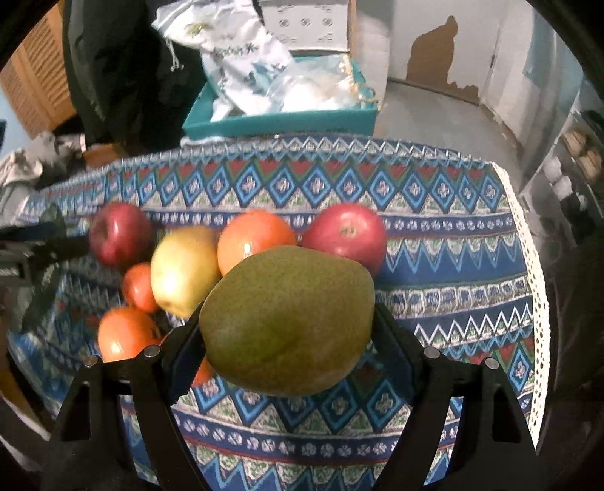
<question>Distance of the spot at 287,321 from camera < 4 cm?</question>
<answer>No.</answer>
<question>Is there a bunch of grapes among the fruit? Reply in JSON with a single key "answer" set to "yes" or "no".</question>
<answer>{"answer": "no"}</answer>
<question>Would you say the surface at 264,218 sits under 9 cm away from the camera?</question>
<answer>No.</answer>
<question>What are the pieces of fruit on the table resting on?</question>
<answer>a patterned cloth</answer>
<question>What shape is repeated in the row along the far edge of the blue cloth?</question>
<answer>diamonds</answer>
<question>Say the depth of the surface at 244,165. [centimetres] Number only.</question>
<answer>24.7</answer>
